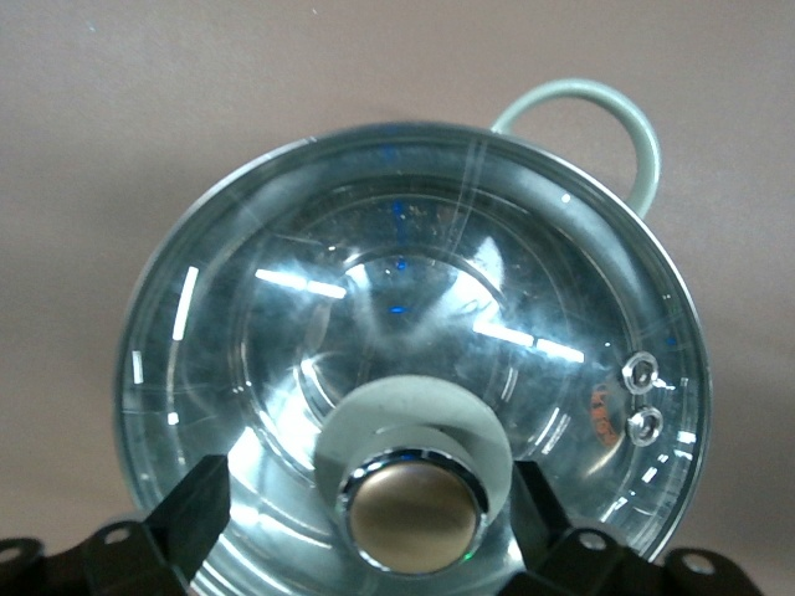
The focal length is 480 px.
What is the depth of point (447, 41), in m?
0.287
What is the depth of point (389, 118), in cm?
29.7
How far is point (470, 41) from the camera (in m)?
0.287
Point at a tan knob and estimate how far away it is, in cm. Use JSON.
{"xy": [415, 519], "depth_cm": 13.2}
